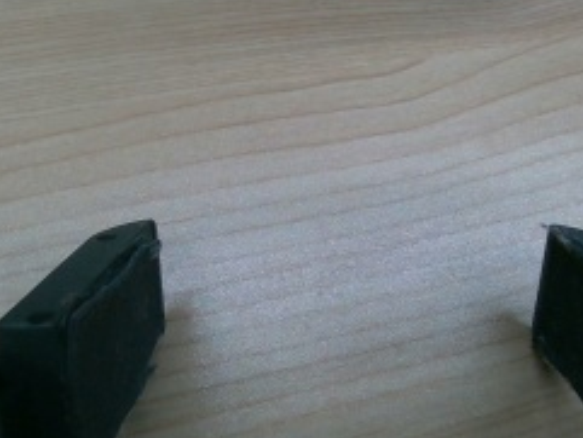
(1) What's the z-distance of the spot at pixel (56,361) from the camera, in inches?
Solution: About 2.4 inches
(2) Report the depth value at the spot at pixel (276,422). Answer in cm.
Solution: About 9.5 centimeters
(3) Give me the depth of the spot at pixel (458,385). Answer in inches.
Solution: About 3.8 inches
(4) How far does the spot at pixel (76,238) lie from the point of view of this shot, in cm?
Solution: About 11.3 centimeters
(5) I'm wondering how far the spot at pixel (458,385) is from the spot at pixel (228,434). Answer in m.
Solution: About 0.044 meters
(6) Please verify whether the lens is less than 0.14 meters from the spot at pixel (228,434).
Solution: Yep
